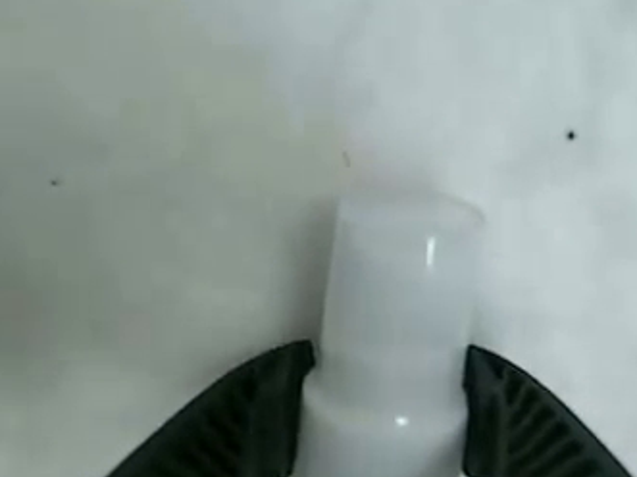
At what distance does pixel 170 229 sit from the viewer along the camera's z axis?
0.123 meters

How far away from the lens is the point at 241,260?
0.404 feet

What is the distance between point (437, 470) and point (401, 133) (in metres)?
0.046

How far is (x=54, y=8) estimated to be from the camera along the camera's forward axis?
114mm

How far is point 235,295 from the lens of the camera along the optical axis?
125mm

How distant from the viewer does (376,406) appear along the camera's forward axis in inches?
4.56

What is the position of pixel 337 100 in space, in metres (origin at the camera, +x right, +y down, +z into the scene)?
(0.003, -0.018, 0.114)

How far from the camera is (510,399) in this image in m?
0.115

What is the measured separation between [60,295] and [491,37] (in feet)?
0.229

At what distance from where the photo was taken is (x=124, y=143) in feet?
0.391

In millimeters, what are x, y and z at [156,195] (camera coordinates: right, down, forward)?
(-22, -6, 121)

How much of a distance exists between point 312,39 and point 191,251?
0.111 feet

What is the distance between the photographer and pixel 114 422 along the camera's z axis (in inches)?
5.31

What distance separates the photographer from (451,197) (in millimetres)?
116

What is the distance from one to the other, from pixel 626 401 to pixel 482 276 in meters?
0.030

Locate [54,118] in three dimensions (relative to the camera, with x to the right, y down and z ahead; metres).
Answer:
(-0.034, -0.015, 0.119)

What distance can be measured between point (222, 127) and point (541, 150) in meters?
0.042
